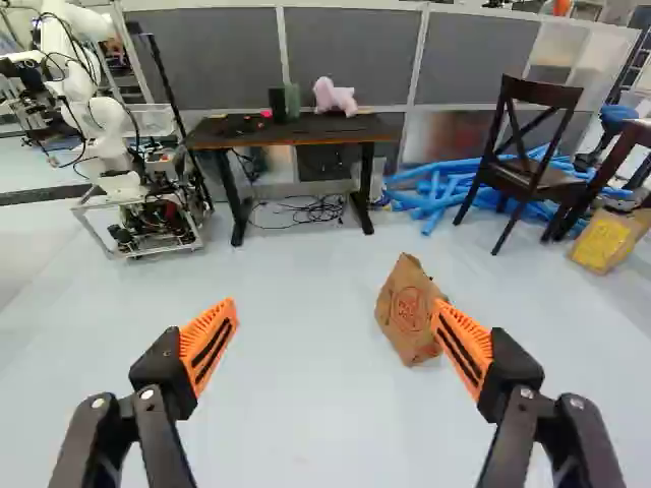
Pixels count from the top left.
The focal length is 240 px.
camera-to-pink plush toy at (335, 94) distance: 1.52 m
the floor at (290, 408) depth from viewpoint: 0.89 m
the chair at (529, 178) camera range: 1.28 m
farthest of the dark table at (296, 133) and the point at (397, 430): the dark table at (296, 133)
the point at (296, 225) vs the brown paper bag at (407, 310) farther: the point at (296, 225)
